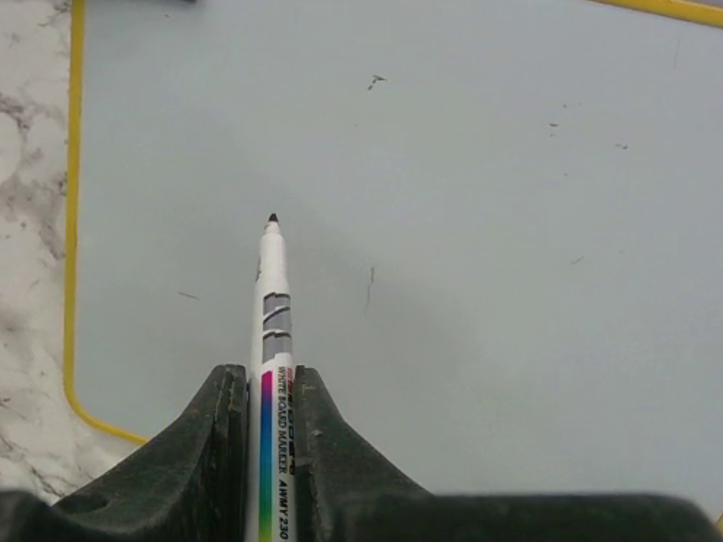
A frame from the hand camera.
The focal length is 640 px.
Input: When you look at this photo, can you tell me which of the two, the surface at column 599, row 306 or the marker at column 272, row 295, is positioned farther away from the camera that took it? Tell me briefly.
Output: That's the surface at column 599, row 306.
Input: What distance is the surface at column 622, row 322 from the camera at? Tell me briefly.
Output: Roughly 0.273m.
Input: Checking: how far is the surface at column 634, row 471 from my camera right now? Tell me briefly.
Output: The camera is 0.301m from the surface at column 634, row 471.
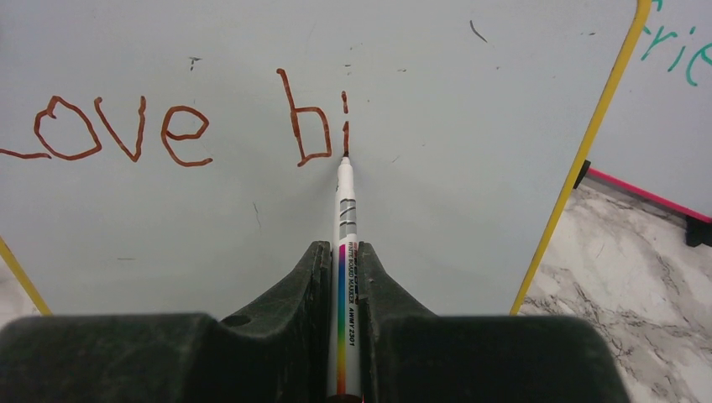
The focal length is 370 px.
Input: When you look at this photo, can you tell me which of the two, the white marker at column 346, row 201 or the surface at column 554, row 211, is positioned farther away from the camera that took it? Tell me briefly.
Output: That's the surface at column 554, row 211.
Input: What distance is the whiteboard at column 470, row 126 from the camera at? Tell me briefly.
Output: Roughly 0.194m.
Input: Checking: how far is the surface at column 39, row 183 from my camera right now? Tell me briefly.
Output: The camera is 0.194m from the surface at column 39, row 183.
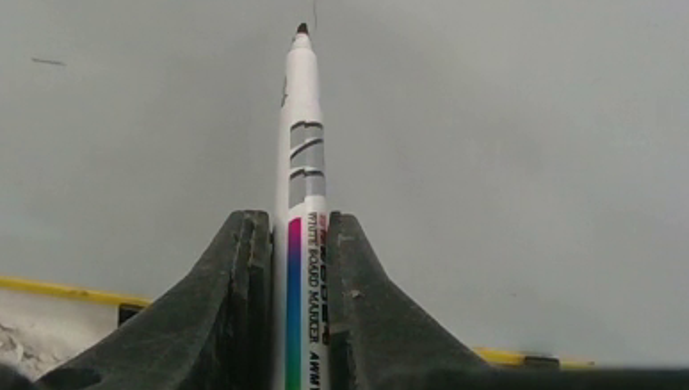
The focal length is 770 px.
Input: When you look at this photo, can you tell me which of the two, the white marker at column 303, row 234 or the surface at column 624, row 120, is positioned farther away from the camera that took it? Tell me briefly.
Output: That's the surface at column 624, row 120.
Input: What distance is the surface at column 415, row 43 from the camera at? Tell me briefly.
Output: Roughly 0.234m.
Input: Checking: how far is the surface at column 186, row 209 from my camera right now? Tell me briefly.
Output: The camera is 0.281m from the surface at column 186, row 209.
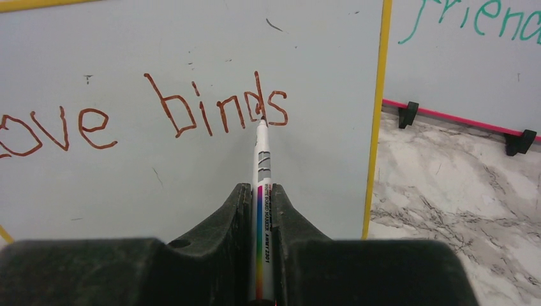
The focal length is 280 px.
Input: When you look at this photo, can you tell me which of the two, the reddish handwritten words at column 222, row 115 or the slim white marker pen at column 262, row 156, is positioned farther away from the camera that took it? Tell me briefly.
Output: That's the reddish handwritten words.
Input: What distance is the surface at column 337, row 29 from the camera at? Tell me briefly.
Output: Roughly 0.188m.
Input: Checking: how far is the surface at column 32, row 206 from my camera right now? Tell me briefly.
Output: The camera is 0.238m from the surface at column 32, row 206.
